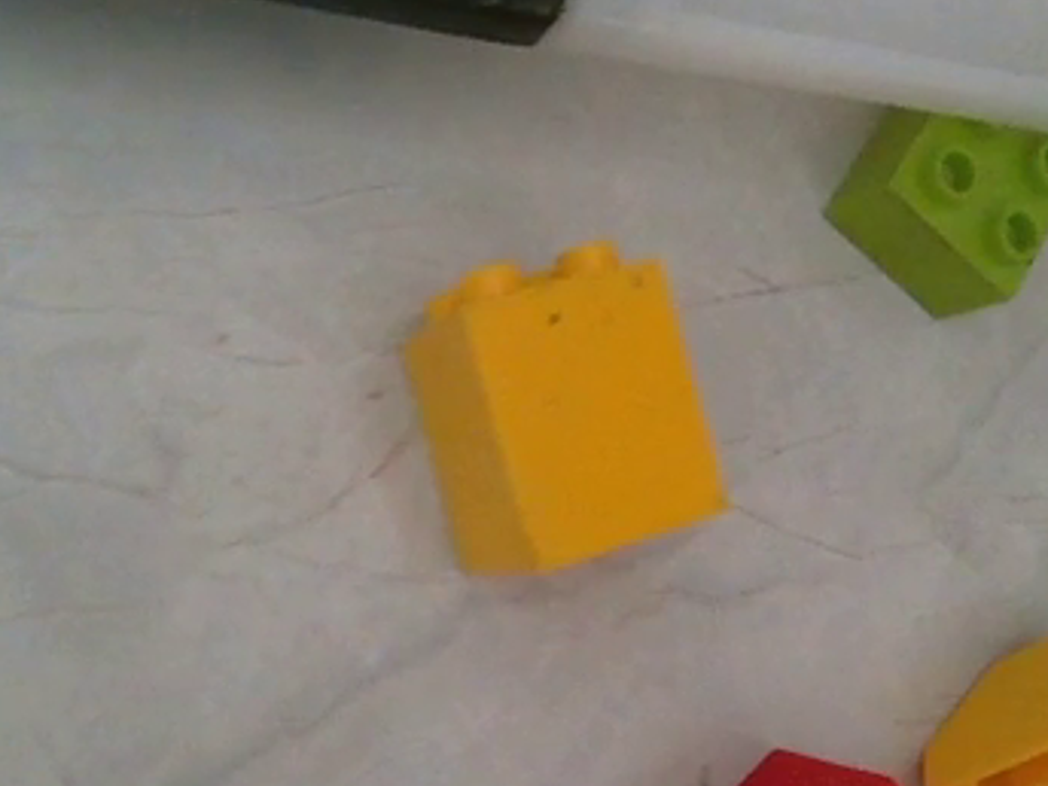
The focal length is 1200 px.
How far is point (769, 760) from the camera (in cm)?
20.8
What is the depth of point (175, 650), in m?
0.18
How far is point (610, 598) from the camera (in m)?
0.20
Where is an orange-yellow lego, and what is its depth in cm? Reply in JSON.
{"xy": [565, 406], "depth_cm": 16.5}
